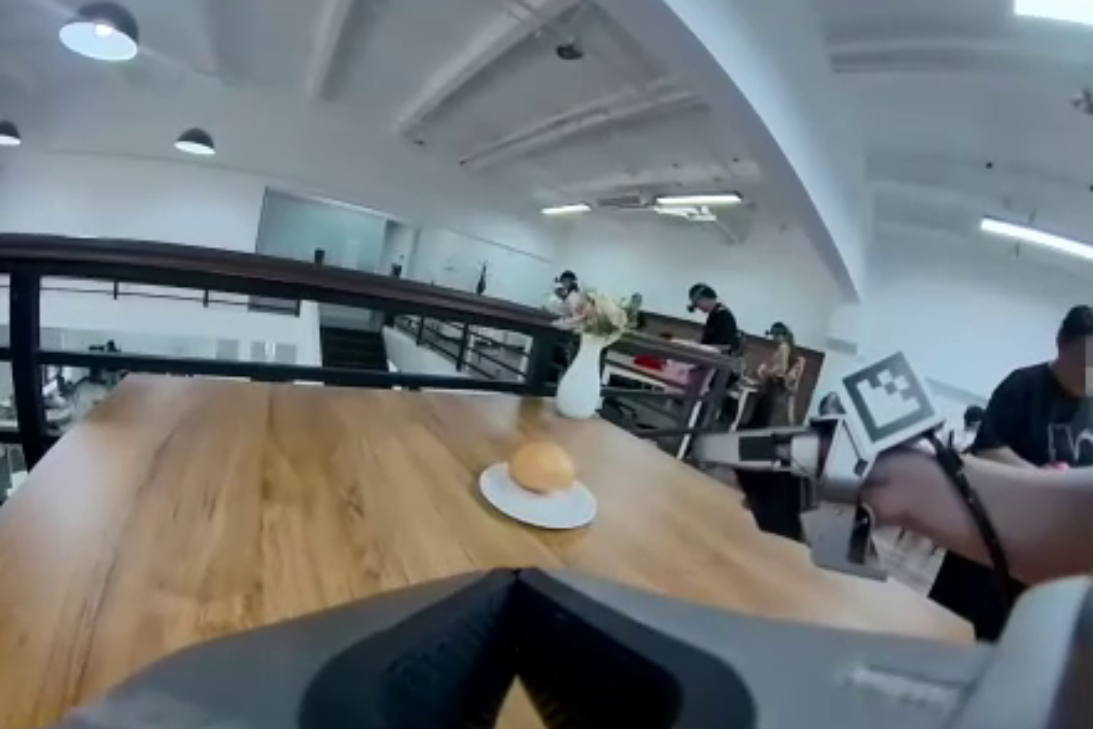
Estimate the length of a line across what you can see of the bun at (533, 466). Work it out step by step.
Actual size ≈ 8.2 cm
Edge pixels: (509, 466), (573, 466)
Apparent size = 573 - 509 = 64 px
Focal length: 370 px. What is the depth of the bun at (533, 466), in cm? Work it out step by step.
Depth = focal length × actual size / apparent size = 370 × 8.2 / 64 = 47.4 cm
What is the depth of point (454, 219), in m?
6.23
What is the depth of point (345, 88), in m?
4.38
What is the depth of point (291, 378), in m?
0.72
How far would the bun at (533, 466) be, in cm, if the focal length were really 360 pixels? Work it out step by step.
Depth = focal length × actual size / apparent size = 360 × 8.2 / 64 = 46.1 cm
